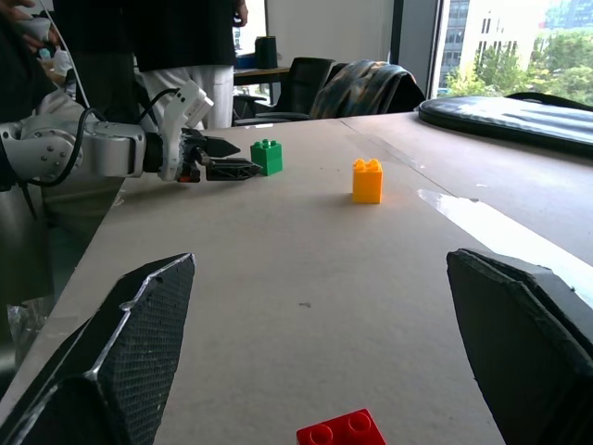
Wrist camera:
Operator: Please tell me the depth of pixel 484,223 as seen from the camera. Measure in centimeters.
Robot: ~35.4 centimeters
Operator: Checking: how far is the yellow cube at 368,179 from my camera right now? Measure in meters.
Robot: ~0.392 meters
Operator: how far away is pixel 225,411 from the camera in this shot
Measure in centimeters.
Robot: ~19.1 centimeters
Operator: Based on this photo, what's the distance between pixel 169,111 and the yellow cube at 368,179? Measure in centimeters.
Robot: ~23.5 centimeters
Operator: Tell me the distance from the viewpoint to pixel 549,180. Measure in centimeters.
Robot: ~45.2 centimeters
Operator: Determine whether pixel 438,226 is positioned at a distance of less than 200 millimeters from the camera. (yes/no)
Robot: No
